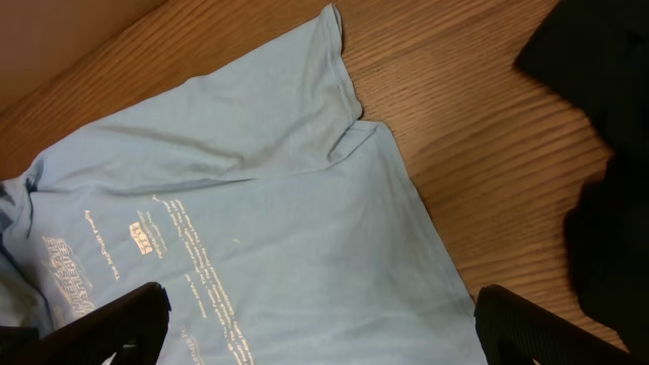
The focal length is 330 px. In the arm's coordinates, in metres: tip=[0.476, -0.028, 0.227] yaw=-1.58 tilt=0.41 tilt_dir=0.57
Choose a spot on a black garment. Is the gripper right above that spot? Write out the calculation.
Black garment: pixel (584, 55)
Going straight down, the gripper lands at: (378, 196)
Gap right in the picture: about 0.160 m
Gap up in the picture: about 0.121 m
Picture right, in the arm's axes = (cos(yaw), sin(yaw)) = (cos(-1.58), sin(-1.58)) = (-0.009, -1.000)
Picture up, in the arm's axes = (-sin(yaw), cos(yaw)) = (1.000, -0.009)
Move = gap right * picture right + gap up * picture up = 0.160 * (-0.009, -1.000) + 0.121 * (1.000, -0.009) = (0.120, -0.161) m
Target = tip + move = (0.476, -0.028) + (0.120, -0.161) = (0.596, -0.189) m
Length of the move = sqrt(0.120^2 + (-0.161)^2) = 0.201 m
Lined up (within 0.02 m)? 0.201 >= 0.02, so no
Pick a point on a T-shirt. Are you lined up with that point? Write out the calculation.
T-shirt: pixel (230, 194)
Going straight down, the gripper lands at: (378, 196)
Gap right in the picture: about -0.161 m
Gap up in the picture: about -0.004 m
Picture right, in the arm's axes = (cos(yaw), sin(yaw)) = (cos(-1.58), sin(-1.58)) = (-0.009, -1.000)
Picture up, in the arm's axes = (-sin(yaw), cos(yaw)) = (1.000, -0.009)
Move = gap right * picture right + gap up * picture up = -0.161 * (-0.009, -1.000) + (-0.004) * (1.000, -0.009) = (-0.003, 0.161) m
Target = tip + move = (0.476, -0.028) + (-0.003, 0.161) = (0.473, 0.133) m
Length of the move = sqrt((-0.003)^2 + 0.161^2) = 0.161 m
Lined up (within 0.02 m)? 0.161 >= 0.02, so no
